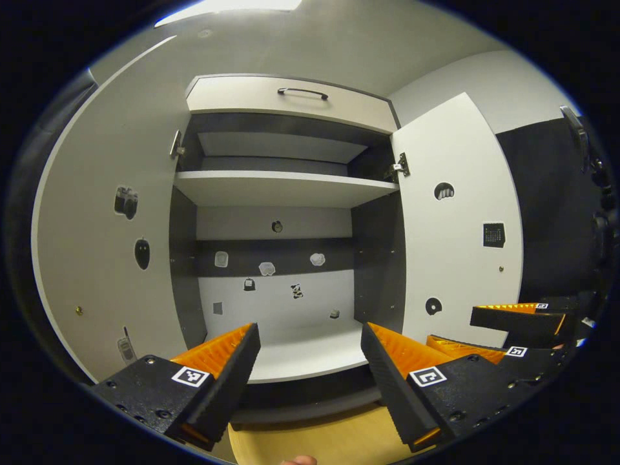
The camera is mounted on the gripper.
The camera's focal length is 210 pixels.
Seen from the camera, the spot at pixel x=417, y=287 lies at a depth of 37.4 cm.
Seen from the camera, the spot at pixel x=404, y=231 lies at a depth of 42.2 cm.
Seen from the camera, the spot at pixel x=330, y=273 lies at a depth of 65.4 cm.
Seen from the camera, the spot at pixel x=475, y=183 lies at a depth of 23.8 cm.
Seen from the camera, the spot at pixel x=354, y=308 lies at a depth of 65.8 cm.
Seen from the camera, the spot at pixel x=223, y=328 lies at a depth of 54.2 cm.
